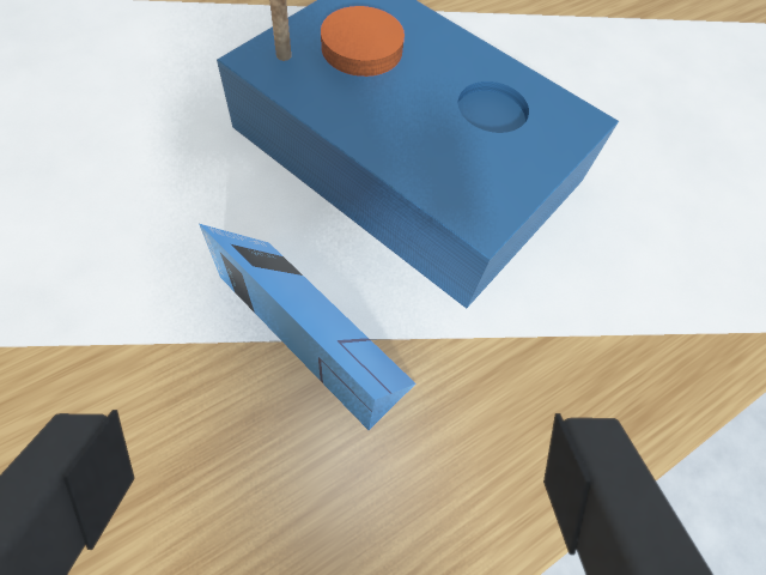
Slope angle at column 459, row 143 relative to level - 0 deg
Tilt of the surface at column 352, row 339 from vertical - 34 deg
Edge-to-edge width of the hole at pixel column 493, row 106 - 1.4 inches
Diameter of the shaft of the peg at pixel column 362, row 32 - 1.6 inches
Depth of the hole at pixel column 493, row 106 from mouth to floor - 0.2 inches
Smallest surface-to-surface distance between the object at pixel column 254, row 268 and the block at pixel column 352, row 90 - 1.5 inches
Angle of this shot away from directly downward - 29 deg
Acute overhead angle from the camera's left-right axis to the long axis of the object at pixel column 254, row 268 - 45 deg
